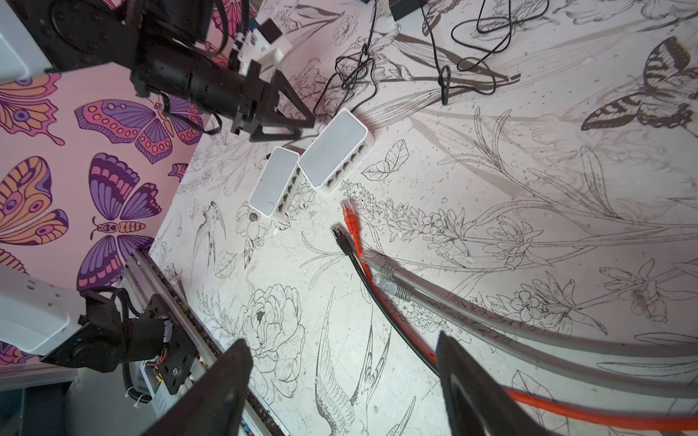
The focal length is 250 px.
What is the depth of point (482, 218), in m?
0.237
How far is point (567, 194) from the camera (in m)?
0.208
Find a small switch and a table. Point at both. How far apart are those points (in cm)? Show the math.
Small switch: pixel (273, 182), depth ≈ 38.4 cm
Table: pixel (491, 189), depth ≈ 24.0 cm
Offset in the image plane ≈ 25.3 cm
Depth offset = 38.4 − 24.0 = 14.4 cm
Straight-line distance = √(offset in the image plane² + depth offset²) = √(25.3² + 14.4²) = 29.1 cm
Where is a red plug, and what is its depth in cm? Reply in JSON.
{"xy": [351, 218], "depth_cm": 30.3}
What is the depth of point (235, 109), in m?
0.314
